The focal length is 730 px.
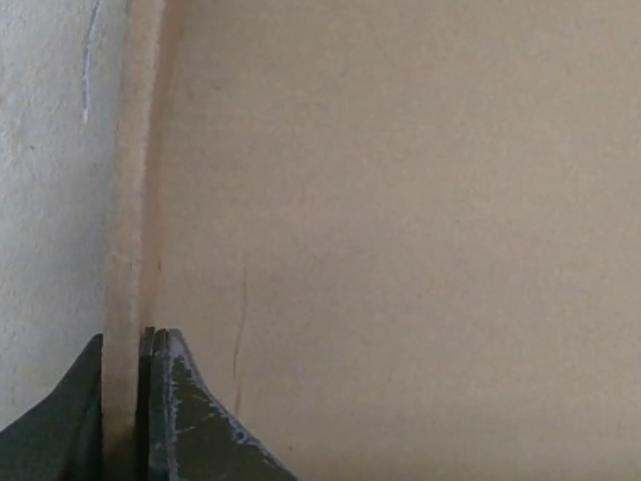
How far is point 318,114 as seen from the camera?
6.99 inches

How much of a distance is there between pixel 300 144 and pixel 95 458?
105mm

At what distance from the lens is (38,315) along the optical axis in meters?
0.164

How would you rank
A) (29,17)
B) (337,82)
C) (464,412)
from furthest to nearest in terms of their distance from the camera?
(464,412)
(337,82)
(29,17)

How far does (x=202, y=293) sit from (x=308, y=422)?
0.042 meters

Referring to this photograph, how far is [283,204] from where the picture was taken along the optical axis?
0.578ft

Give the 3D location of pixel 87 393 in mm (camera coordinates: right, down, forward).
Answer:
(-35, 23, 105)

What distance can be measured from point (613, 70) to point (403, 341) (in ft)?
0.295

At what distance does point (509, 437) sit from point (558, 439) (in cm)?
1.5

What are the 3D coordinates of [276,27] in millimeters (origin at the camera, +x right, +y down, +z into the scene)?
(-11, -50, 172)

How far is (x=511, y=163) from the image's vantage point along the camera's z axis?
0.650 feet

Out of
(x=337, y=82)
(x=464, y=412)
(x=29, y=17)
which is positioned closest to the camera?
(x=29, y=17)

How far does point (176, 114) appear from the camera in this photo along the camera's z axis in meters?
0.165

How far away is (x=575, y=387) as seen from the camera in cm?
21.2

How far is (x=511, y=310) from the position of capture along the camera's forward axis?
202 millimetres

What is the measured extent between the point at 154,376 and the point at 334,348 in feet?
0.244

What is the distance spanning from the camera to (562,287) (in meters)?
0.207

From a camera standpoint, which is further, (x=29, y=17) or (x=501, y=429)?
(x=501, y=429)

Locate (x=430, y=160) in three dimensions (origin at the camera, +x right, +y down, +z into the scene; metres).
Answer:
(0.026, -0.020, 0.190)

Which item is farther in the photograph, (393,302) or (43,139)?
(393,302)

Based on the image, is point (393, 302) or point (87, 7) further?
point (393, 302)

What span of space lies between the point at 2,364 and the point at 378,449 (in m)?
0.096

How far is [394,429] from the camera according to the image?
19.3 centimetres
